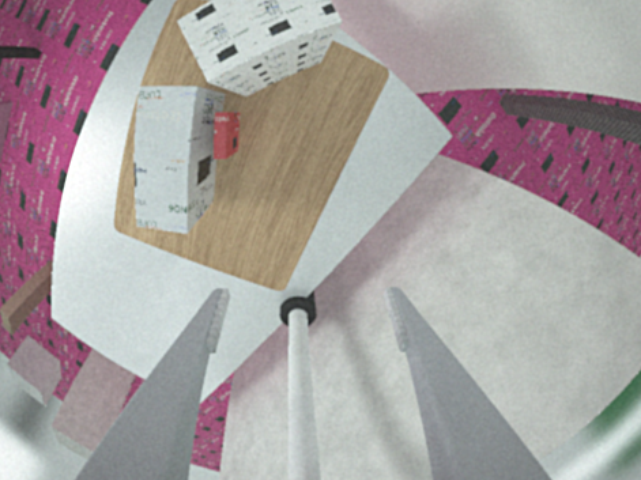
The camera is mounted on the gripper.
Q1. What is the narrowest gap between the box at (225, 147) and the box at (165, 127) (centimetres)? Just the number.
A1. 1.4

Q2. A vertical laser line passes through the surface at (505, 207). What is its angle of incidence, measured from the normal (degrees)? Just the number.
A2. 90

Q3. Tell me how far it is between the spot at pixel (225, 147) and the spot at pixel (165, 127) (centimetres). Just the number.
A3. 9.8

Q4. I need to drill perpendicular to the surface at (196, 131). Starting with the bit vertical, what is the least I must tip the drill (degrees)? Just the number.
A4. 88

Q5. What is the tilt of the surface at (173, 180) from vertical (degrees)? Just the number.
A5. 90

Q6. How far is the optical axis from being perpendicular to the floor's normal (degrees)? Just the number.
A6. 63

